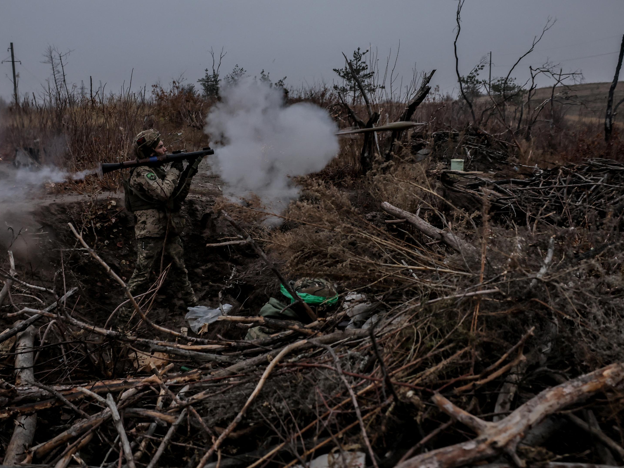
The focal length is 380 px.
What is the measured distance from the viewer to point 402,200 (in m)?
4.40

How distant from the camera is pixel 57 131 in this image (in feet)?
24.0

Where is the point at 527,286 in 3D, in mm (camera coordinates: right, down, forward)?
(1037, 255, 1985)

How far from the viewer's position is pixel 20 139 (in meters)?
7.22

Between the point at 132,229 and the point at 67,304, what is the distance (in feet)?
7.07

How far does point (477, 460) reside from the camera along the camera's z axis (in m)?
1.33

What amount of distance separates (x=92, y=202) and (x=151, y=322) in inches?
171

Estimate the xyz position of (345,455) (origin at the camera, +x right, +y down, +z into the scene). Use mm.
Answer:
(123, 861, 1516)

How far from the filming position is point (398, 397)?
1.61m

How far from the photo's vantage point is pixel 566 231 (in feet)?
7.68

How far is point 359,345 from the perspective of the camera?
6.79 ft

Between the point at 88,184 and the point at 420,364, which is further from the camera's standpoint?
the point at 88,184

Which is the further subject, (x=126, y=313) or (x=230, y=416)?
(x=126, y=313)

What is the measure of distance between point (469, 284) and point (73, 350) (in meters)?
2.50

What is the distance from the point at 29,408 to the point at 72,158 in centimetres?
611

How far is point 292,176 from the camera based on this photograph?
22.3ft

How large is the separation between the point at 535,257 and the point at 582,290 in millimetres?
365

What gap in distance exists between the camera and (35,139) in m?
7.29

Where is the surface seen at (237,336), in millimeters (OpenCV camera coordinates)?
(-792, 1079, 3996)

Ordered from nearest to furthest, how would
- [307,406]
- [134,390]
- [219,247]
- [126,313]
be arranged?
[307,406] → [134,390] → [126,313] → [219,247]

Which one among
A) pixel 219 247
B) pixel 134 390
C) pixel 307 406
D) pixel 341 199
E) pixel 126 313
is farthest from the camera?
pixel 219 247

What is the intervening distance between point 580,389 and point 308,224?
70.7 inches

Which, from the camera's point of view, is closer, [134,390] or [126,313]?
[134,390]
